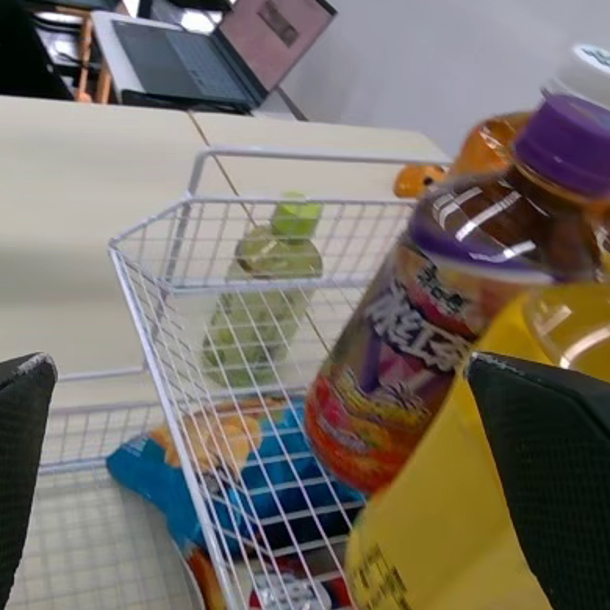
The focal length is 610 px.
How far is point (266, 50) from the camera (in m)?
1.153
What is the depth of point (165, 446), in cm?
35.4
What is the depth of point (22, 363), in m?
0.089
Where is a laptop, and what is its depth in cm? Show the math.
Position in the image: (235, 66)
Endpoints: (141, 83), (330, 5)
Size in pixels = sqrt((330 - 141)**2 + (83 - 5)**2) = 204 px
Actual size ~ 37.1 cm
Depth = focal length * actual size / size in pixels = 610 * 37.1 / 204 = 110.9 cm
